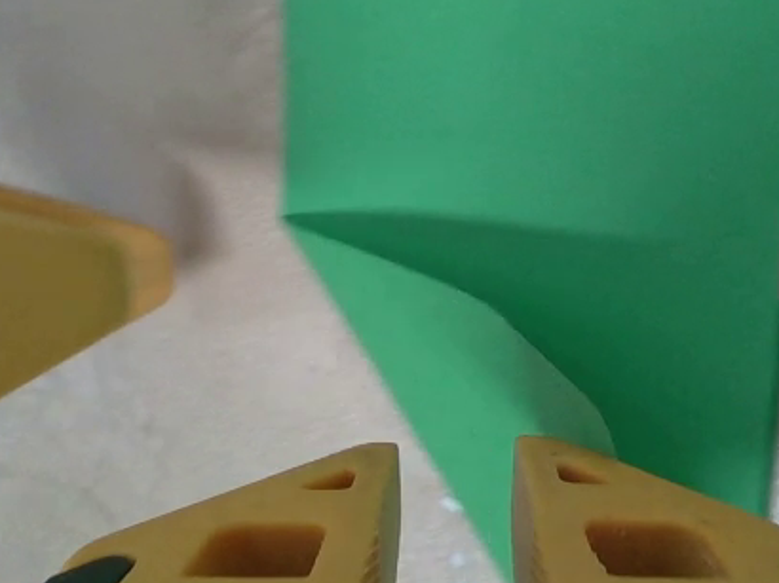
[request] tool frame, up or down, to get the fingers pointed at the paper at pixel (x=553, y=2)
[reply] Up.
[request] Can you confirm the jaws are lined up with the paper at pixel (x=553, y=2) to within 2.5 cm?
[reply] no
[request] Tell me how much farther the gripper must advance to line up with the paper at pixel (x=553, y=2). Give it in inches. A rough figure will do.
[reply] 2 in forward.
